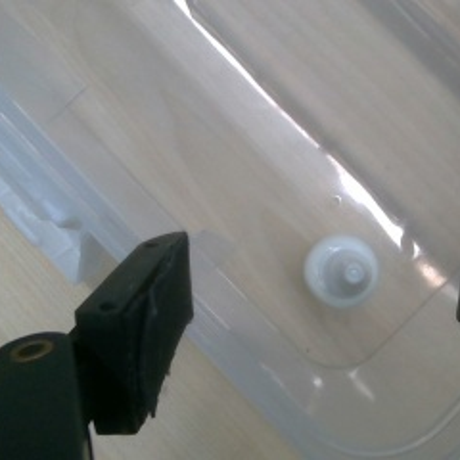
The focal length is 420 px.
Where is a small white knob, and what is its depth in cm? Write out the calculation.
Location: (342, 269)
Opposite edges: (305, 272), (378, 272)
Size in pixels = 378 − 305 = 73 px
Real size ≈ 3.9 cm
Distance = focal length × real size ÷ size in pixels = 420 × 3.9 ÷ 73 = 22.4 cm
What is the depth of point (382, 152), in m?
0.228
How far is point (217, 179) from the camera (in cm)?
22.7
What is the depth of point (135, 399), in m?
0.071
